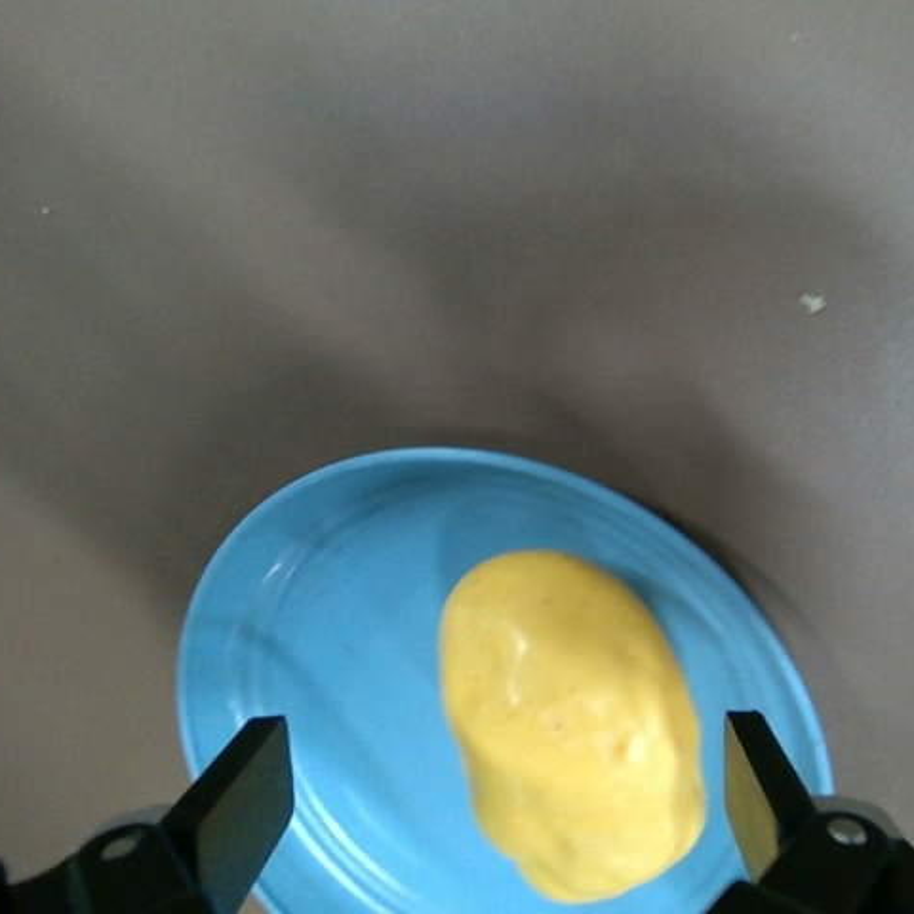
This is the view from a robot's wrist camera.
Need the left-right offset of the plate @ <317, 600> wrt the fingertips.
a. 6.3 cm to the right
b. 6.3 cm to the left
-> b
